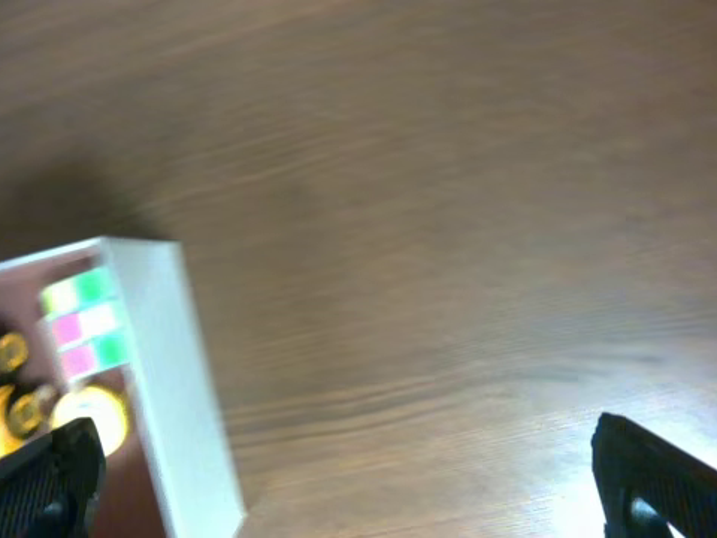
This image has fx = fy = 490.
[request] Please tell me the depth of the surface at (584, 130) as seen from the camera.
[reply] 12.3 in.
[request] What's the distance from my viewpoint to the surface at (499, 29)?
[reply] 12.3 in.
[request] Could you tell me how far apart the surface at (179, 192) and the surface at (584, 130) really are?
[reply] 10.5 in.
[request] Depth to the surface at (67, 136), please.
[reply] 12.8 in.
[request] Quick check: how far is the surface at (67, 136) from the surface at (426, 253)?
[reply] 10.2 in.
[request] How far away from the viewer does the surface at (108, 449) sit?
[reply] 12.8 in.
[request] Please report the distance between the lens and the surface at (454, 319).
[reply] 12.5 in.
